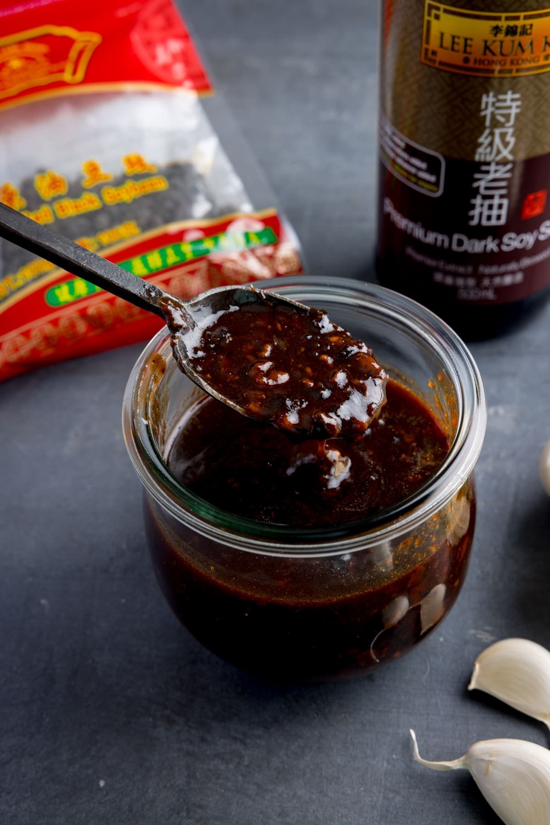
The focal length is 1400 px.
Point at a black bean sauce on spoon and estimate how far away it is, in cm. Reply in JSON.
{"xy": [287, 366], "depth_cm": 32.1}
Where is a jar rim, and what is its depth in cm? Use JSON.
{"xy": [322, 535], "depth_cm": 29.6}
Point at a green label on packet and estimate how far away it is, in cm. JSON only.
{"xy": [164, 261], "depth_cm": 45.7}
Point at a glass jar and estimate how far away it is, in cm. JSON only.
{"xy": [311, 566], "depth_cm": 31.0}
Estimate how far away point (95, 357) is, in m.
0.450
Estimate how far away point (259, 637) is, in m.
0.322
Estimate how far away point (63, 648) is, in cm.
36.4
